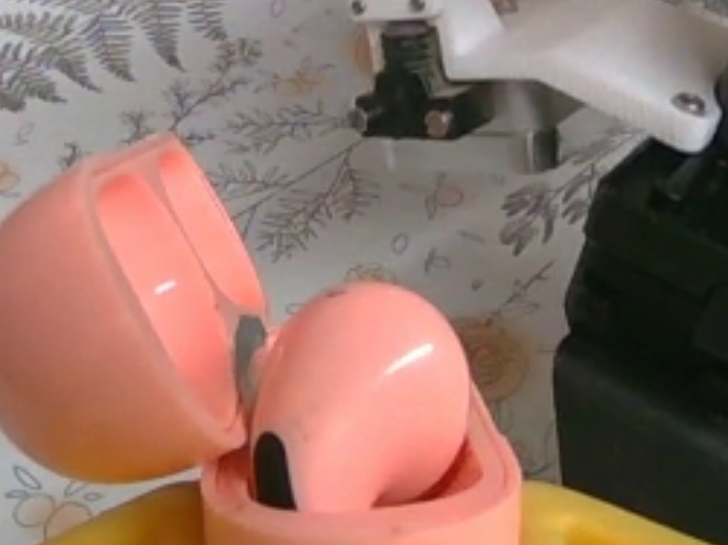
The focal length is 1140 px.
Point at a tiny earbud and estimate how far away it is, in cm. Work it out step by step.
Pixel: (362, 389)
Edge pixels: (257, 397), (470, 397)
Span in the image = 470 - 257 = 213 px
Real span ≈ 1.5 cm
Depth = focal length × real span / span in the image = 1140 × 1.5 / 213 = 8.0 cm
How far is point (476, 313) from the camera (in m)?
0.325
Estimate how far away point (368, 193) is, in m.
0.363
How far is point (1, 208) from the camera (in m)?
0.361
